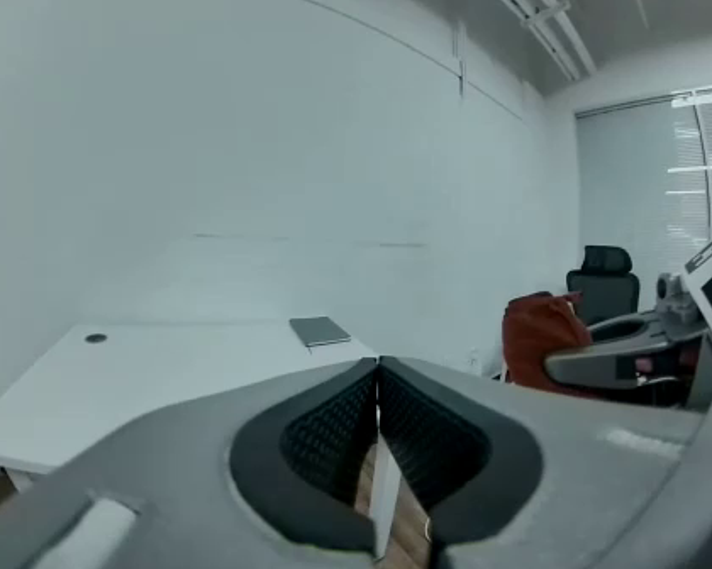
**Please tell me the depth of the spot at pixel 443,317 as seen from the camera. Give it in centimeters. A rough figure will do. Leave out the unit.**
141

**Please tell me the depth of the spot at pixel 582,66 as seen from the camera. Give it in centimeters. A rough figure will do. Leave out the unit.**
126

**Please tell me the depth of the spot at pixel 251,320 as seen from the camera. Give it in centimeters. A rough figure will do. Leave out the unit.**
93

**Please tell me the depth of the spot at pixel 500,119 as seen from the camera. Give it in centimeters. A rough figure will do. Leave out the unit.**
144

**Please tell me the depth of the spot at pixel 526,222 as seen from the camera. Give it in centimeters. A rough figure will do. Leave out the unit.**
174

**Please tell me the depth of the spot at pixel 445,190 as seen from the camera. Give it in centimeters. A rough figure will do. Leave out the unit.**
127

